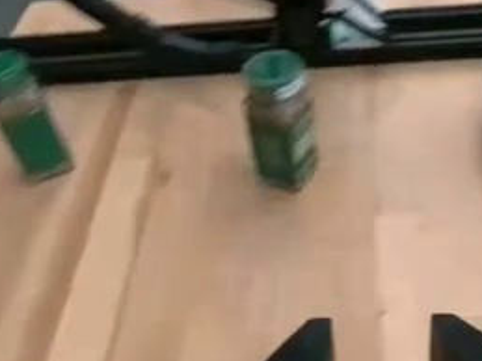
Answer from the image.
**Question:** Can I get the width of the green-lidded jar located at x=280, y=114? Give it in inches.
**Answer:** The green-lidded jar located at x=280, y=114: about 2.0 inches.

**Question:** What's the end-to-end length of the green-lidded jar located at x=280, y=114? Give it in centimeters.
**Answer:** 11.4 centimeters.

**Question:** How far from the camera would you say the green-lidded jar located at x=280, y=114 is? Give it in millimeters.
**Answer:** Approximately 451 millimeters.

